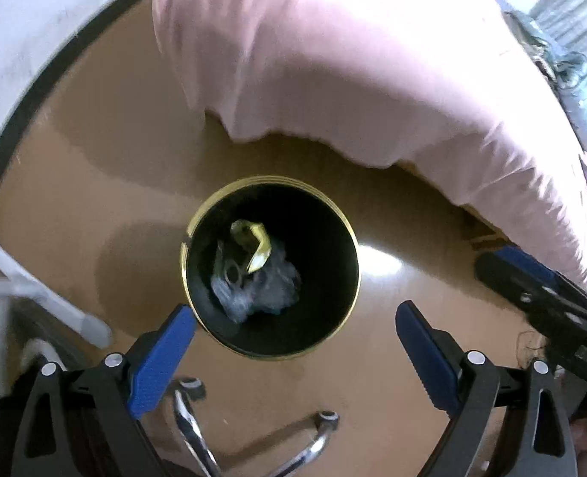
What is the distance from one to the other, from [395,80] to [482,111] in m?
0.139

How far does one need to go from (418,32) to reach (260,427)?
844 mm

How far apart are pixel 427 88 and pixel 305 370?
60.5cm

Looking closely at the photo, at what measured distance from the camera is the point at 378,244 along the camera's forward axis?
67.2cm

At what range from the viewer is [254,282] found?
492 mm

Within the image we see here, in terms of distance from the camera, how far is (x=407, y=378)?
0.650 m

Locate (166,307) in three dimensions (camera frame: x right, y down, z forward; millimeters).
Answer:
(-270, 149, 500)

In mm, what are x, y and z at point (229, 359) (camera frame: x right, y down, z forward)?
(-141, 268, 524)

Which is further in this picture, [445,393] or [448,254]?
[448,254]

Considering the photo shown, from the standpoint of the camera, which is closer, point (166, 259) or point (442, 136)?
point (442, 136)

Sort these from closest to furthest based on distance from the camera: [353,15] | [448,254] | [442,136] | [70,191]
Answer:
[353,15] → [442,136] → [70,191] → [448,254]

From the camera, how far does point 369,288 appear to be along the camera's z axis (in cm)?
64.7

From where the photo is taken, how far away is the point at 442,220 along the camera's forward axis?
76.1 cm

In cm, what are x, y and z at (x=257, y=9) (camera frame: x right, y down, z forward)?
(-4.2, -26.4, 21.4)

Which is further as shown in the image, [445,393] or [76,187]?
[76,187]

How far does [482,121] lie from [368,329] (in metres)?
0.543

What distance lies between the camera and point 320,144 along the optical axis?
0.662 meters

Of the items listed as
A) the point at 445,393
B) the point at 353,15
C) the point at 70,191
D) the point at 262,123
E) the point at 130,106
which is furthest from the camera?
the point at 130,106

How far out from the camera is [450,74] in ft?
0.817

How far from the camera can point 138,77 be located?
1.768ft

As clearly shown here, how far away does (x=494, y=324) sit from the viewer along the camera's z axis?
2.632 ft

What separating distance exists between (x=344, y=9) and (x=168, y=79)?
21.88 inches

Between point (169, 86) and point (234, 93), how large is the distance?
0.413 meters
